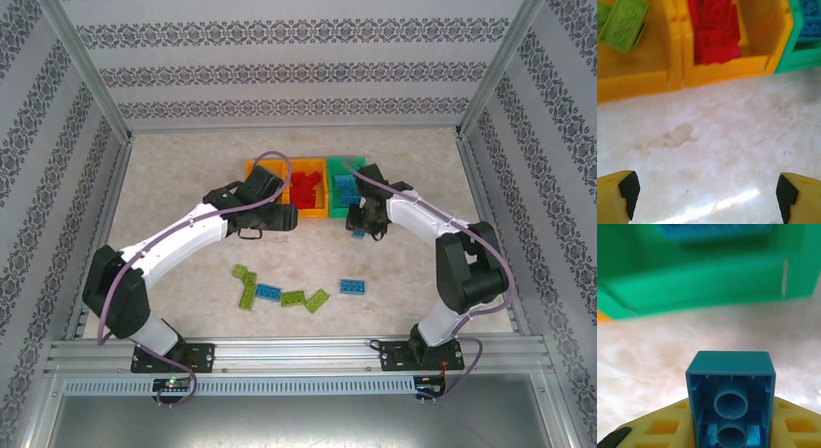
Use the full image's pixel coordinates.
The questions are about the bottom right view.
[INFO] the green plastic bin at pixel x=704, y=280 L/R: left
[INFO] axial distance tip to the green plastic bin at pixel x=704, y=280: 2.4 cm
